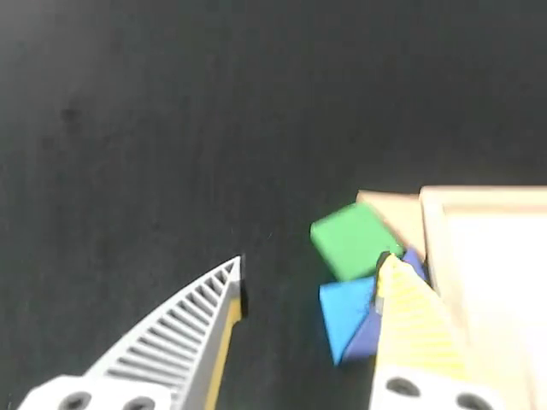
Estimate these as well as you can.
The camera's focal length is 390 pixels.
The estimated depth of pixel (244, 112) from the camera is 26.6 cm.
Along the camera's viewing axis, the blue triangle at (344, 305) is 18.7 cm out.
Looking through the camera, the green square at (353, 241) is about 20.5 cm away.
Pixel (461, 160) lies at roughly 23.4 cm from the camera.
In this image, the depth of pixel (66, 92) is roughly 28.8 cm.
In the depth comparison of pixel (472, 47) and pixel (238, 377), the closer one is pixel (238, 377).
